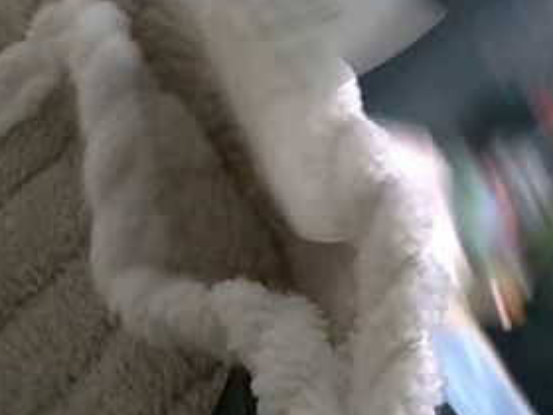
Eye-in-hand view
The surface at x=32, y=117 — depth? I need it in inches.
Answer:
about 4.2 in
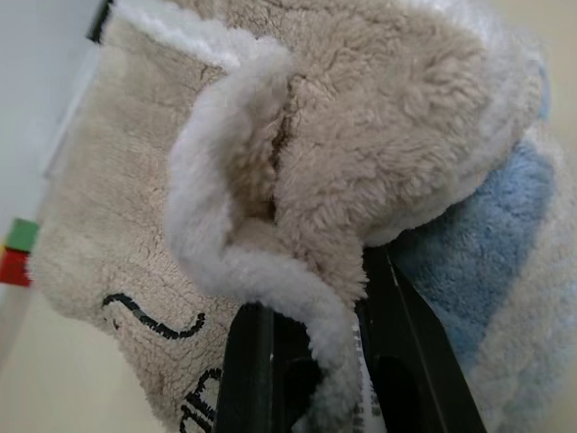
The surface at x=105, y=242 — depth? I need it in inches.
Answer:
about 4.2 in
